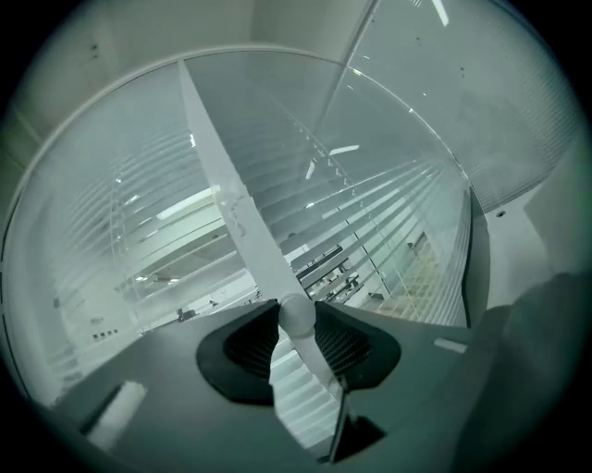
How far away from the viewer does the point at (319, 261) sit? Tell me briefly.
The camera sees the point at (319, 261) at a depth of 0.163 m.
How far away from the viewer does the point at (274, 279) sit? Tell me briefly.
The camera sees the point at (274, 279) at a depth of 0.122 m.
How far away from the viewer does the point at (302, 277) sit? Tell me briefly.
The camera sees the point at (302, 277) at a depth of 0.151 m.
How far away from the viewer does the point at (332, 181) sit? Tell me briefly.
The camera sees the point at (332, 181) at a depth of 0.211 m.
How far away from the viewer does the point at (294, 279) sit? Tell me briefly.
The camera sees the point at (294, 279) at a depth of 0.124 m.
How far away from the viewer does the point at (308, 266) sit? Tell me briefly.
The camera sees the point at (308, 266) at a depth of 0.158 m.
